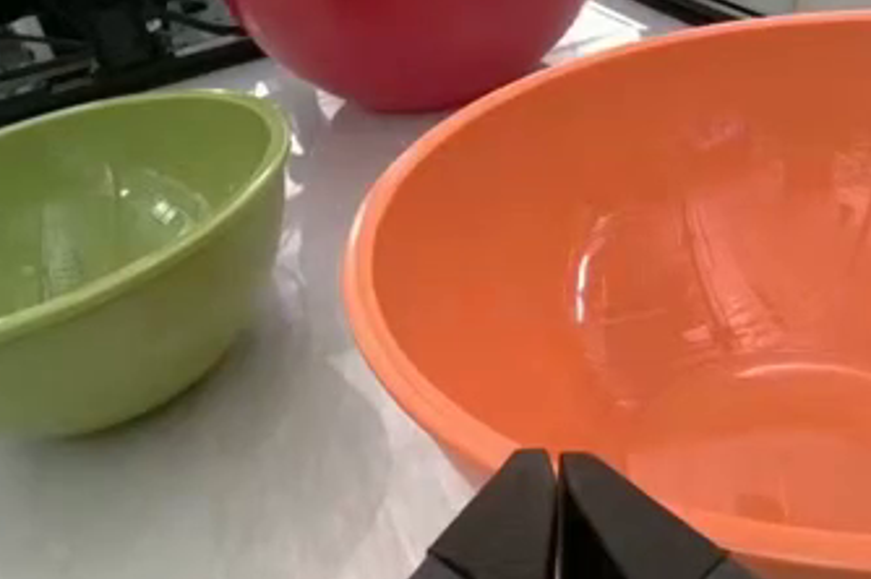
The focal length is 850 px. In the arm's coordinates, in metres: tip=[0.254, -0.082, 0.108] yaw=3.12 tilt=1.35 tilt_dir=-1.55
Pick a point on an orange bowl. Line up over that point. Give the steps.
Orange bowl: pixel (851, 298)
Where the gripper would land: below the image
Error right in the image ≈ 0.092 m
Error up in the image ≈ 0.130 m
Image right, in the arm's axes = (cos(yaw), sin(yaw)) = (cos(3.12), sin(3.12)) = (-1.000, 0.022)
Image up, in the arm's axes = (-sin(yaw), cos(yaw)) = (-0.022, -1.000)
Move = error right × image right + error up × image up = 0.092 × (-1.000, 0.022) + 0.130 × (-0.022, -1.000) = (-0.095, -0.128) m
New position = tip + move = (0.254, -0.082) + (-0.095, -0.128) = (0.159, -0.210) m
Distance to move = √((-0.095)² + (-0.128)²) = 0.159 m
Lined up before moving (within 0.02 m)? 0.159 ≥ 0.02, so no
